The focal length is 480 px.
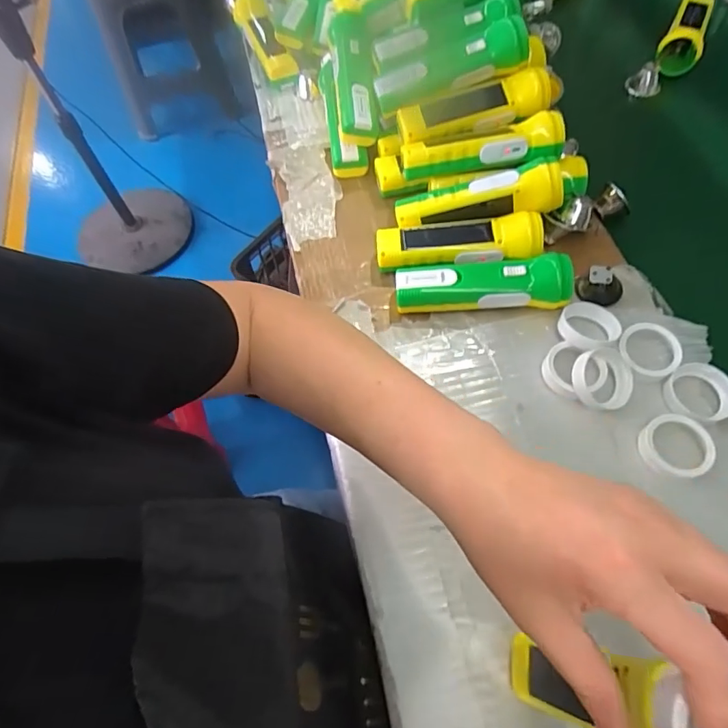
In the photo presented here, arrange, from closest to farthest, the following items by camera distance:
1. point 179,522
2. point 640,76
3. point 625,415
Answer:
point 179,522 < point 625,415 < point 640,76

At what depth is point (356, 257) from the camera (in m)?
0.520

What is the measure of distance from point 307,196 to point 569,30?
87.2 cm

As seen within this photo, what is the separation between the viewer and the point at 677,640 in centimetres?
17.6

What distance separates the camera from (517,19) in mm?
490

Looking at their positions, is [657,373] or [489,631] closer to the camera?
[489,631]

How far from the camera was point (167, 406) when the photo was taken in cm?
30.9

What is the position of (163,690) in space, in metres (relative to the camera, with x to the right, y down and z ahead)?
(-0.076, 0.124, 0.182)

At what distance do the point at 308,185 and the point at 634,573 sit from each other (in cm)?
51.3

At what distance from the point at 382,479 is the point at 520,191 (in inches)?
12.08

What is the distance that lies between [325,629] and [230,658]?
0.611 feet

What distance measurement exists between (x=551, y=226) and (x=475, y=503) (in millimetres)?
373

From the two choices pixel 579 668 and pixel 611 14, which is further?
pixel 611 14

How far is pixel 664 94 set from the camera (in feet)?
2.912

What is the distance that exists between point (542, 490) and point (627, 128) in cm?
99.4

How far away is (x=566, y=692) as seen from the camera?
0.292 m

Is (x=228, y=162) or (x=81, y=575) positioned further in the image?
(x=228, y=162)

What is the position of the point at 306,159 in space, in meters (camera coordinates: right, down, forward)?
(-0.069, -0.248, 0.582)

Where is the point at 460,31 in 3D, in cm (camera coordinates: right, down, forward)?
(10.6, -36.4, 52.5)

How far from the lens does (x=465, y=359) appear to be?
0.449m

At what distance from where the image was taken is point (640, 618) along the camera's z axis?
0.180 metres

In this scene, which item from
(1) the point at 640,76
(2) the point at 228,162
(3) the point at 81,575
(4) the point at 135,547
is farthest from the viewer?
(2) the point at 228,162

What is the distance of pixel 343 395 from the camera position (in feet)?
0.934
